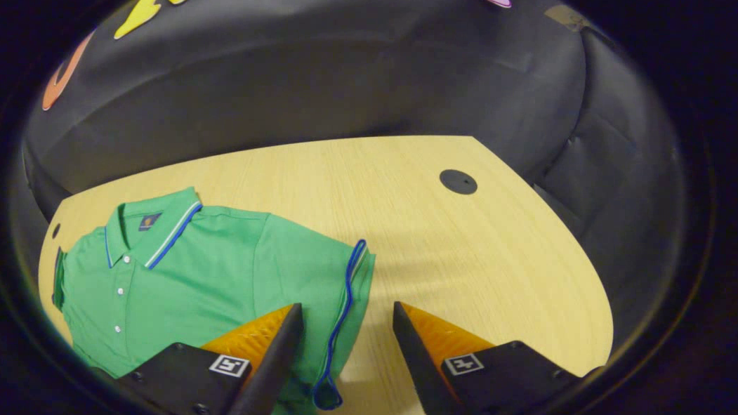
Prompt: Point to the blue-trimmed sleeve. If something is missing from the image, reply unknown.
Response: (333, 294)

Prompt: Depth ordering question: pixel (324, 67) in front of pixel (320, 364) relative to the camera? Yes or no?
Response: No

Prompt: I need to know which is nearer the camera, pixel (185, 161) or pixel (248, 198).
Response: Pixel (248, 198)

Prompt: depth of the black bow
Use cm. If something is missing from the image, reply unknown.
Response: unknown

